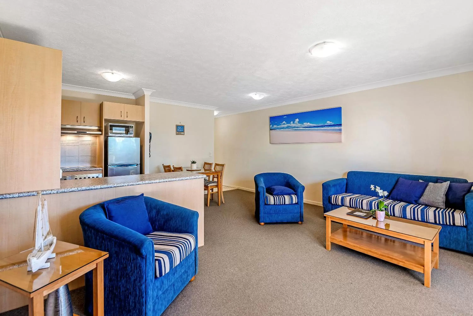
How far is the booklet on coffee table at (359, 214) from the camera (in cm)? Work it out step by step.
Edge pixels: (349, 211), (371, 216)
Physical span ≈ 29.9 cm
Apparent span = √((371 − 349)² + (216 − 211)²) = 23 px
Focal length ≈ 220 px
Depth = focal length × physical span ÷ apparent span = 220 × 29.9 ÷ 23 = 286.0 cm
